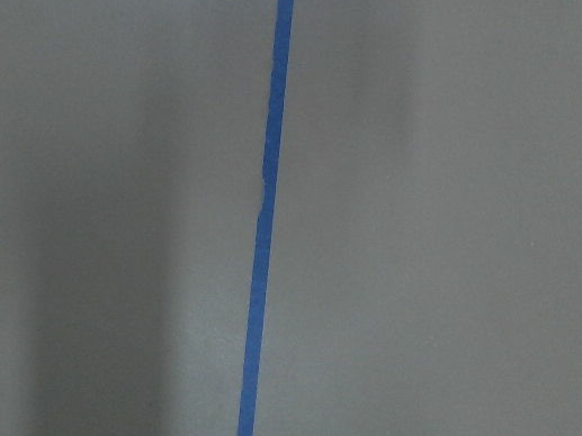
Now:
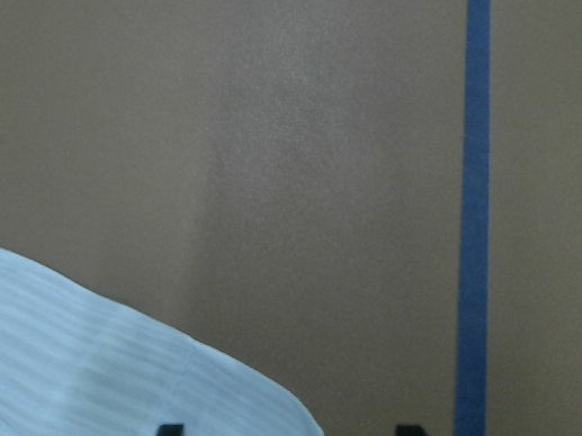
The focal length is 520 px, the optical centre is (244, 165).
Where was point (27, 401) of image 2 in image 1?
out of view
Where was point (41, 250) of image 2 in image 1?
out of view
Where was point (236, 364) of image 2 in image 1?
out of view
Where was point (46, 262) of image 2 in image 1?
out of view
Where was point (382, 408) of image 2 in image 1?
out of view
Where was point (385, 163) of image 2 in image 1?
out of view
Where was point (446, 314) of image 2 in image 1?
out of view
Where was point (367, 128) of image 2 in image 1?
out of view
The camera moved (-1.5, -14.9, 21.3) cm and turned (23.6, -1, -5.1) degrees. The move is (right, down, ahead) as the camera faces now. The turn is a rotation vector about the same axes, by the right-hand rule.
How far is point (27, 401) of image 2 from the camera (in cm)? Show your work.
In image 1: out of view, so can't triangulate
Estimated depth: about 16.9 cm
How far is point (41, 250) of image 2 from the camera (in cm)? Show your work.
In image 1: out of view, so can't triangulate
Estimated depth: about 18.8 cm
